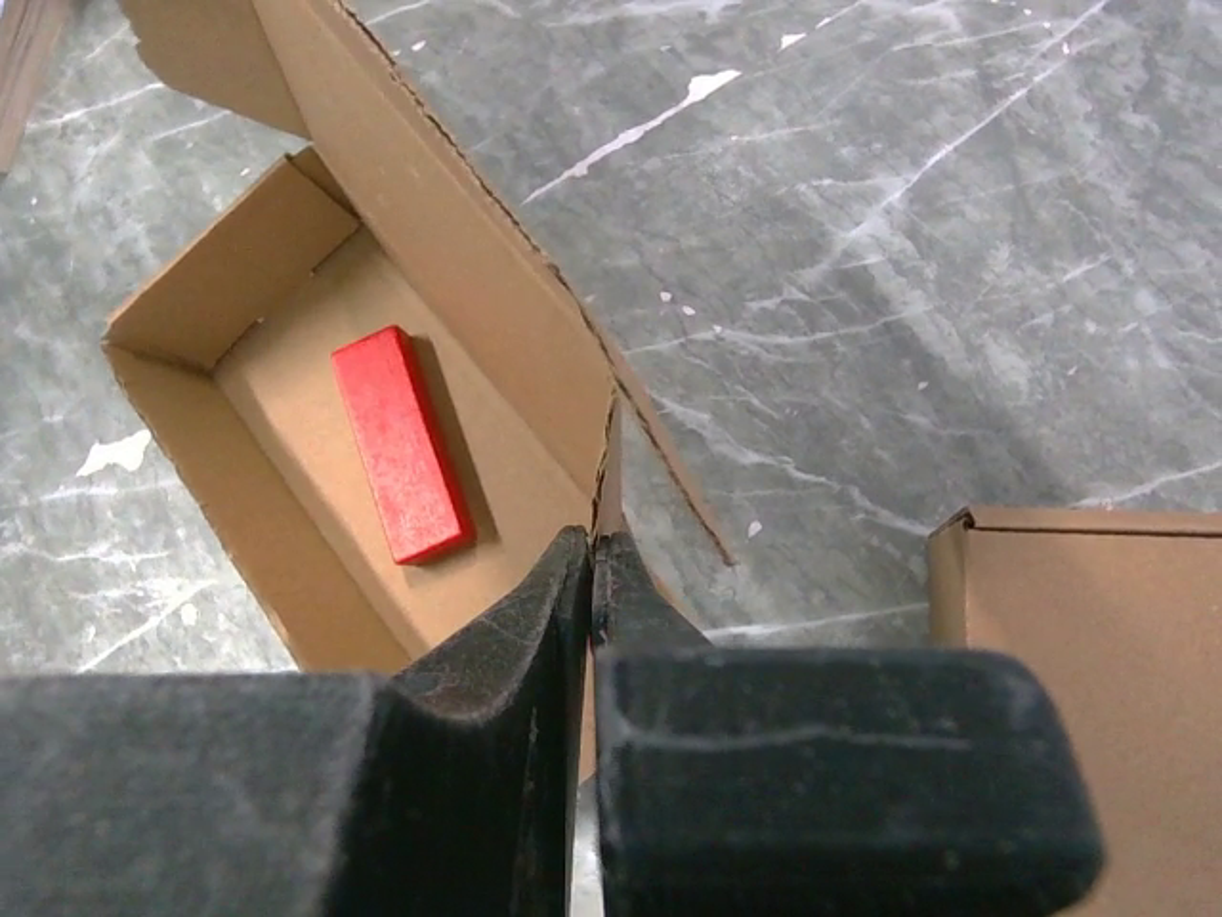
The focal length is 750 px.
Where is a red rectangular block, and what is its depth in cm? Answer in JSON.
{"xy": [417, 495], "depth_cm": 26.9}
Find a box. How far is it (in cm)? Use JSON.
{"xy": [1100, 597], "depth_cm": 17.7}
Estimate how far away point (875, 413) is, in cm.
25.8
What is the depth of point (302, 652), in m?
0.232
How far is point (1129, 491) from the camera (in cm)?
23.6
